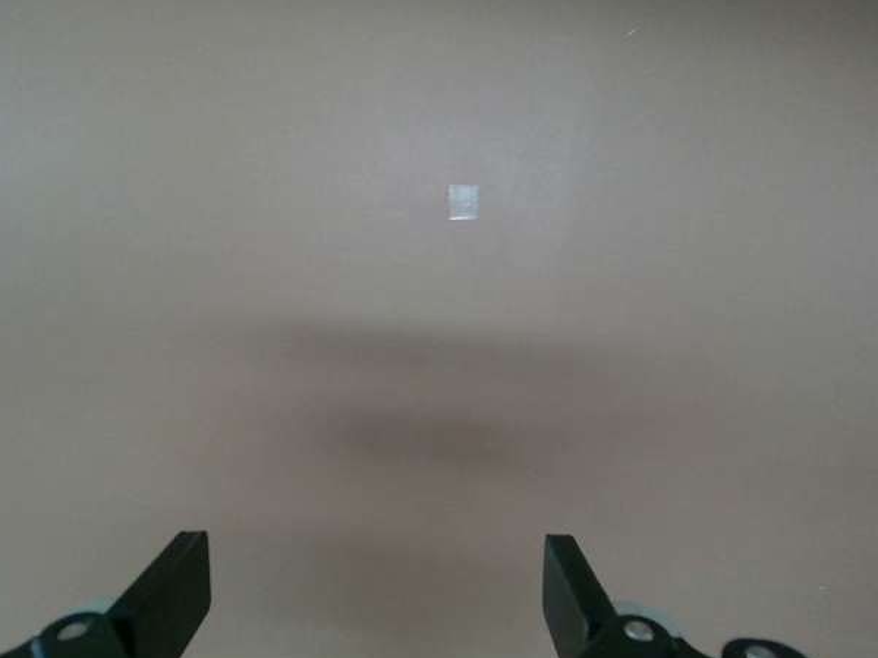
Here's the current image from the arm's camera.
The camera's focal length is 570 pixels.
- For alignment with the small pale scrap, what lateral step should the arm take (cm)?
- Right: 5.2 cm.
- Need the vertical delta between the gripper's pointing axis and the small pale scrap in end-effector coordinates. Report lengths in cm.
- Up: 15.2 cm.
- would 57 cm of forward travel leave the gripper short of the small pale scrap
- No.
